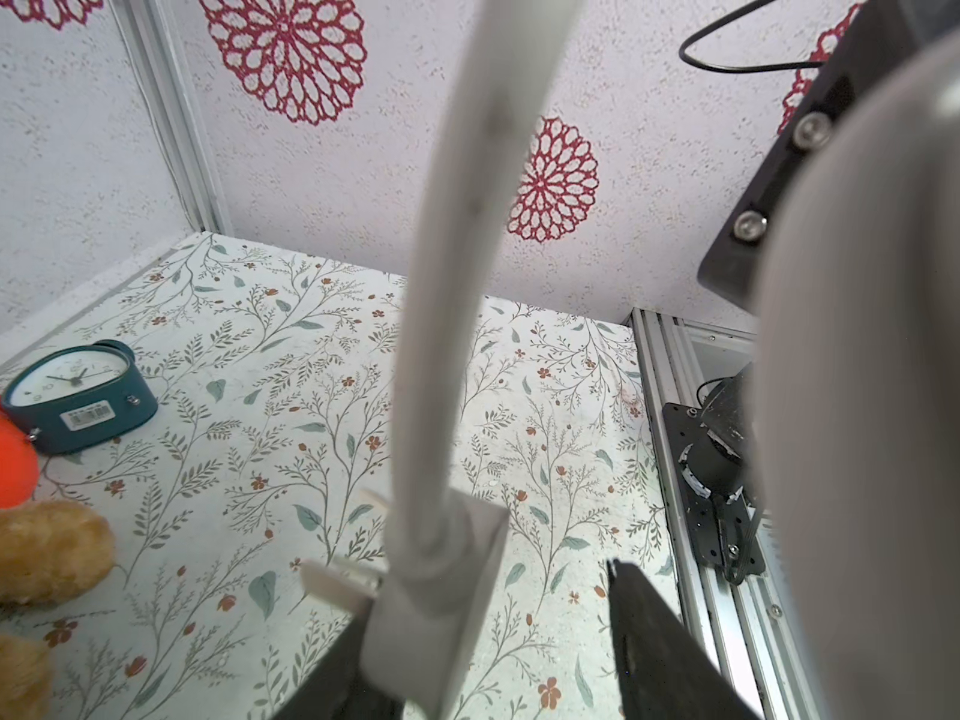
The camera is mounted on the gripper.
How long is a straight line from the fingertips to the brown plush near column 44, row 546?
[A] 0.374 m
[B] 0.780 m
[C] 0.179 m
A
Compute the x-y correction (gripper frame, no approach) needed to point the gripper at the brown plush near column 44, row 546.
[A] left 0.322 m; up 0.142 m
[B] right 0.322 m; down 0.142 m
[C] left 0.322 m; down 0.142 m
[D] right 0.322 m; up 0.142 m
C
